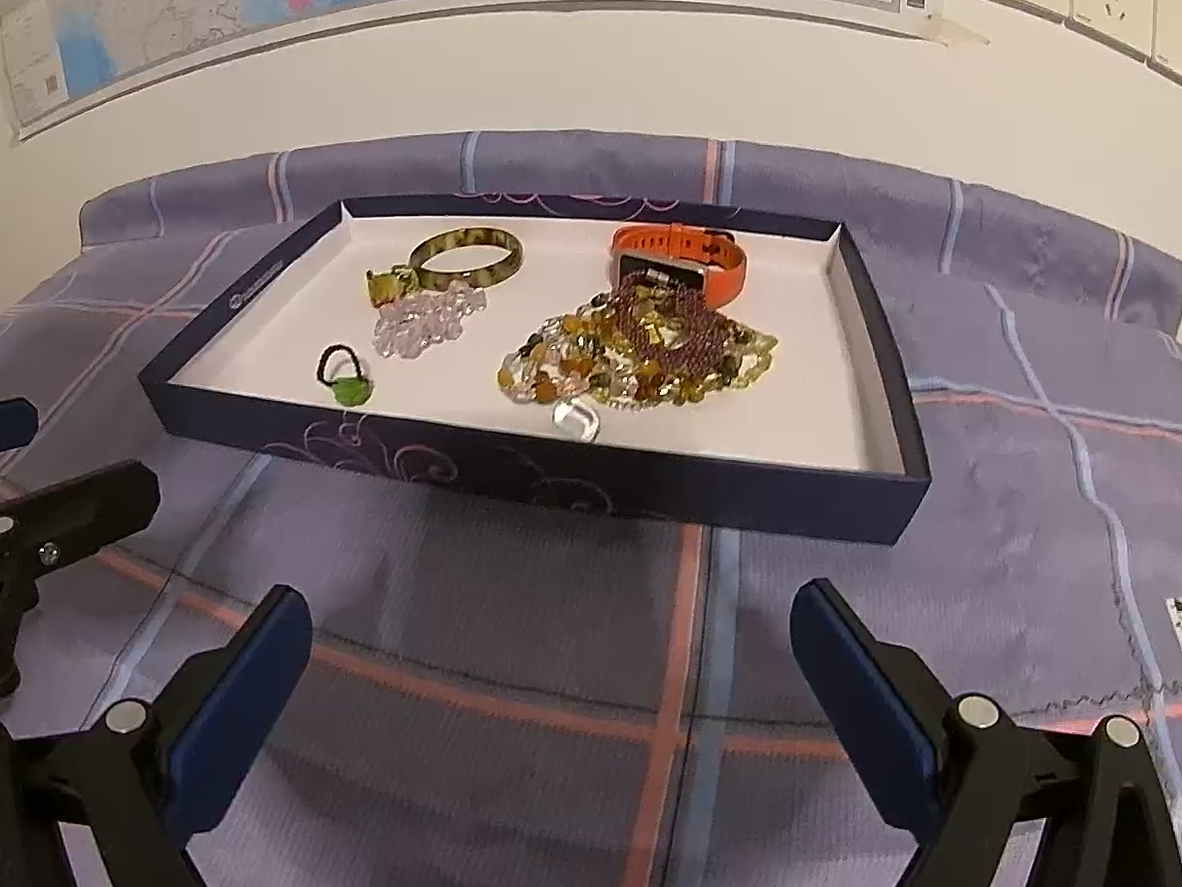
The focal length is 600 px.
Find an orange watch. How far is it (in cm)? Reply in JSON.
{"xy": [718, 273], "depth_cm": 25.6}
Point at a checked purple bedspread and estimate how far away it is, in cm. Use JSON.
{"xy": [454, 857], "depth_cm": 11.1}
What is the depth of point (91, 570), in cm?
17.5
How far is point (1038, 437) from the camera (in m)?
0.190
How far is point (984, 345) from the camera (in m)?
0.240
